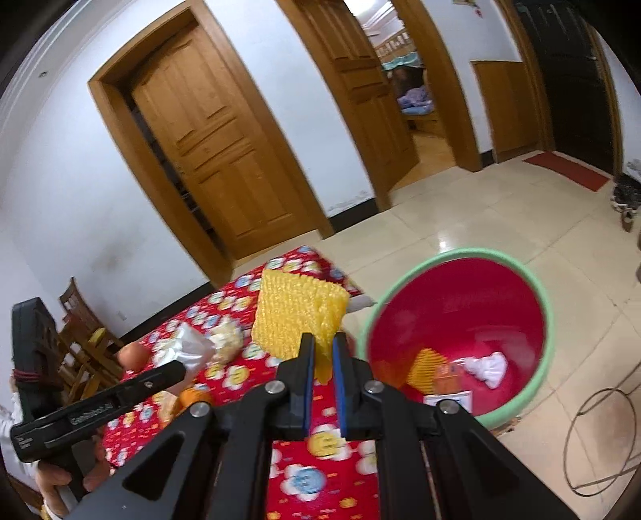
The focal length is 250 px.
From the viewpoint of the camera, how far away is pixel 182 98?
1183mm

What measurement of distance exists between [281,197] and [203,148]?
0.71 meters

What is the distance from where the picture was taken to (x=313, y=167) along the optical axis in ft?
4.57

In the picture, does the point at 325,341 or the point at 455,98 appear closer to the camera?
the point at 325,341

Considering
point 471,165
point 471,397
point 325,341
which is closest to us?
point 325,341

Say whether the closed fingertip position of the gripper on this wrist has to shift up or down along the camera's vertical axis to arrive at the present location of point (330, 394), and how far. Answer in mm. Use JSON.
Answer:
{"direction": "down", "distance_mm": 78}

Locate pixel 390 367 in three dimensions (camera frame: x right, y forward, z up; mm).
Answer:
(107, 347, -136)

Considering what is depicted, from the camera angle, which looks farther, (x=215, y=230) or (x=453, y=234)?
(x=215, y=230)

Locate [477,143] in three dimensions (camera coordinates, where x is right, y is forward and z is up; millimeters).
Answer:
(1203, 1392, 1040)

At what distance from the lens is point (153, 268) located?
5.136 feet

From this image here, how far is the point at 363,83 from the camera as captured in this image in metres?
1.42

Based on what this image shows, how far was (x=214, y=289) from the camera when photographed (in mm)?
1759

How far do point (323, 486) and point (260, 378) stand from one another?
0.15m

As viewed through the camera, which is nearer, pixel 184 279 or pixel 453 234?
pixel 453 234

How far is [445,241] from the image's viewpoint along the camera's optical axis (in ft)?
3.76

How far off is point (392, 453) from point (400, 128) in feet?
7.67

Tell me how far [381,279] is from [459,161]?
1.42 m

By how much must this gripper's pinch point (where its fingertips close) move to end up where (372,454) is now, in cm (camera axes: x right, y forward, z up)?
(4.1, 3.1, -10.8)

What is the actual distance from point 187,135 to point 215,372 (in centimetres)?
178.8

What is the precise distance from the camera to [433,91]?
1371 mm

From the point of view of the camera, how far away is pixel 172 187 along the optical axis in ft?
4.75

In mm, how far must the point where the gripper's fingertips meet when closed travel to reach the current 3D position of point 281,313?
35

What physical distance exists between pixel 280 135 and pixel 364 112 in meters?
0.74

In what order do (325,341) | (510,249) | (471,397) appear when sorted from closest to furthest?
(325,341), (471,397), (510,249)

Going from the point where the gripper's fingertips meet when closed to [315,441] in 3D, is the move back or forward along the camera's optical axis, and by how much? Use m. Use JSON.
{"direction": "forward", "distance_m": 0.060}

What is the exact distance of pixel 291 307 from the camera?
0.15 m

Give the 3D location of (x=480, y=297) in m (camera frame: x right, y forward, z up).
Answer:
(0.243, 0.315, -0.029)
